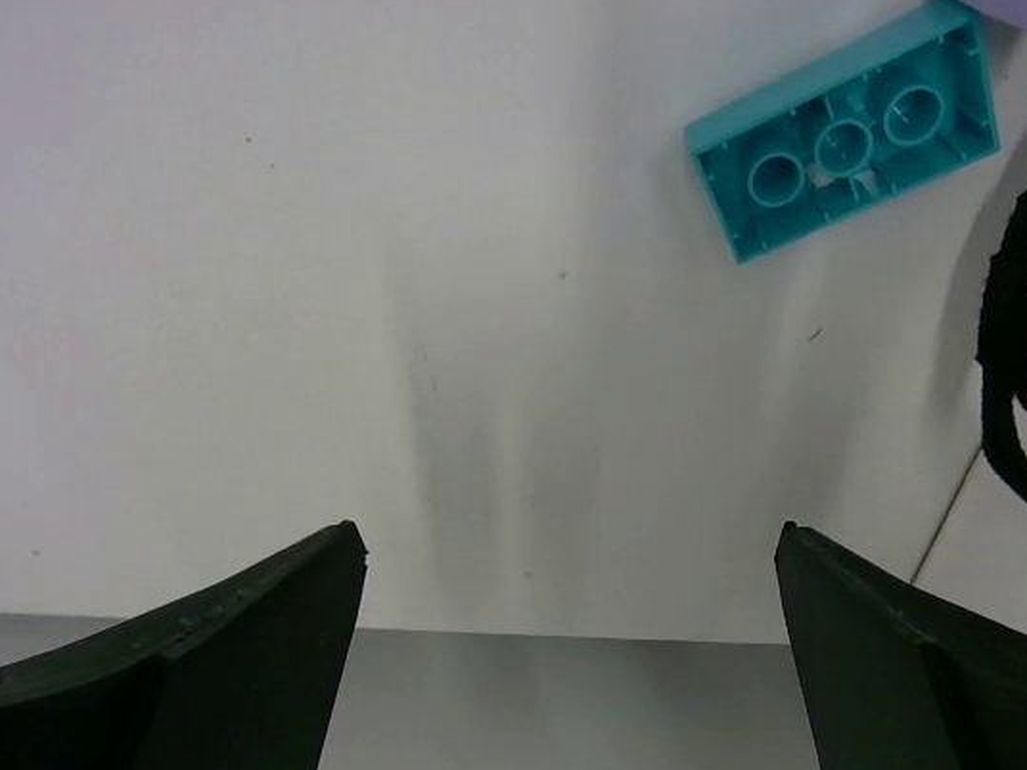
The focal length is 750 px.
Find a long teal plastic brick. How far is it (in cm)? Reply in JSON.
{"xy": [888, 115], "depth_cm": 16.4}
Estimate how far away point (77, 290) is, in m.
0.215
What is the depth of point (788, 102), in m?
0.162
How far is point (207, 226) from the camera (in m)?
0.202
